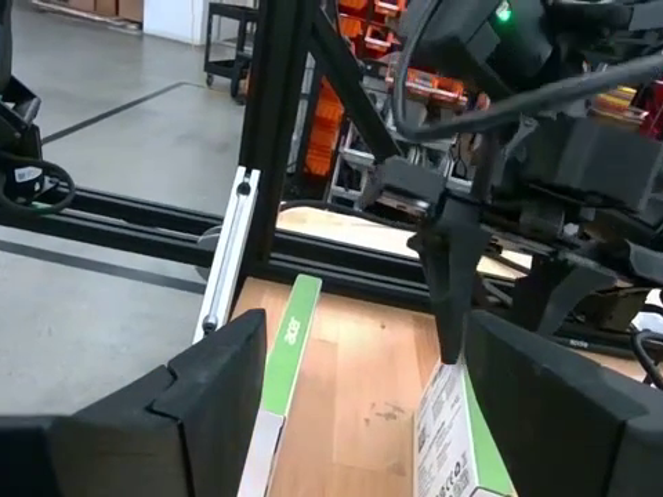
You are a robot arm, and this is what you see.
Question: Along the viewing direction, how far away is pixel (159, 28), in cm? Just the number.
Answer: 461.0

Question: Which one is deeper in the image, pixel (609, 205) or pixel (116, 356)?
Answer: pixel (116, 356)

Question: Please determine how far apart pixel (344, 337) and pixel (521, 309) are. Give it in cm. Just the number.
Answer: 16.0

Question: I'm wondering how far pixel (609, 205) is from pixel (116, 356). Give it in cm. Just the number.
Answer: 138.6

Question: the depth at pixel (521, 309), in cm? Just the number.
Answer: 25.8

